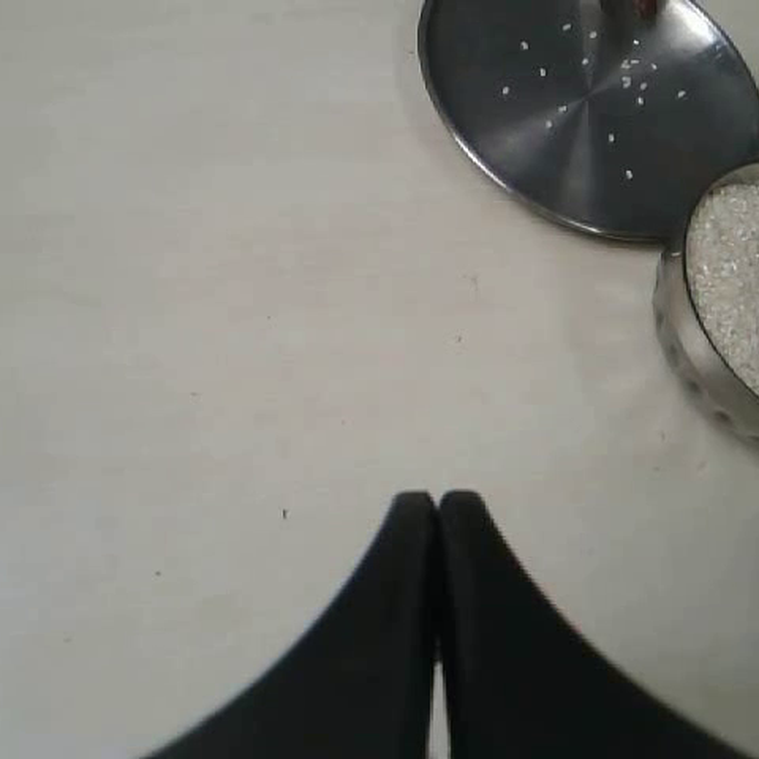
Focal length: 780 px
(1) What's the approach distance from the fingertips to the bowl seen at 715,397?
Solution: 197 millimeters along the approach axis.
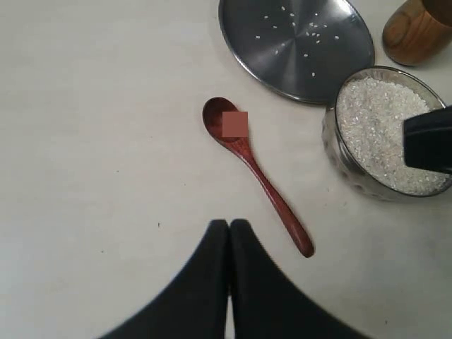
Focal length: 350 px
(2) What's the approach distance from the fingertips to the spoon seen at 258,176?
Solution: 212 millimeters along the approach axis.
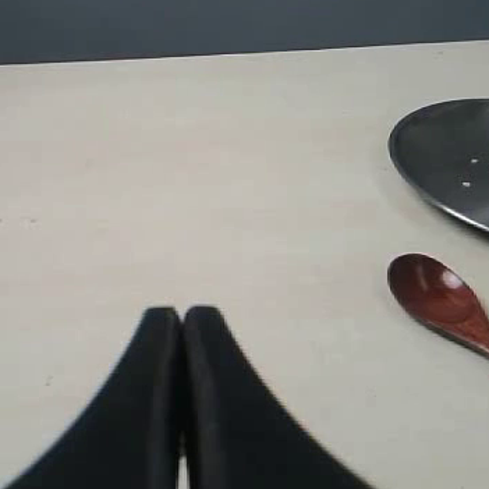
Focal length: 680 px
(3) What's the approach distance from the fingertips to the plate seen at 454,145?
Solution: 389 millimeters along the approach axis.
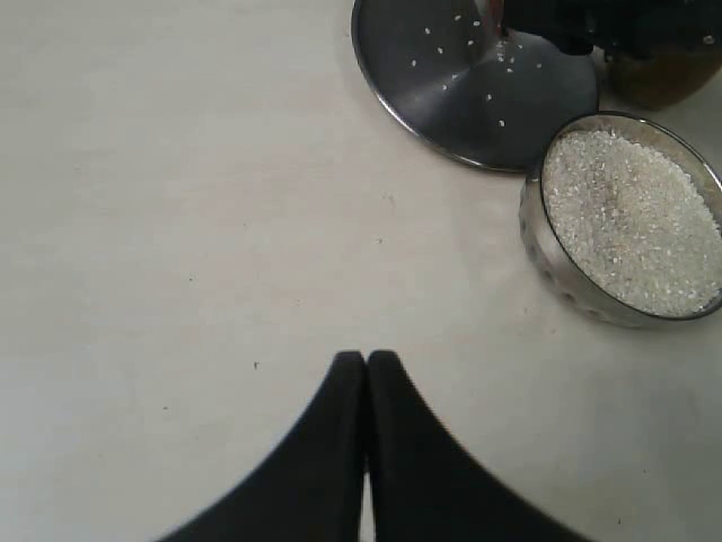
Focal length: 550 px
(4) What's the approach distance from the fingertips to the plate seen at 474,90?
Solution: 339 millimeters along the approach axis.
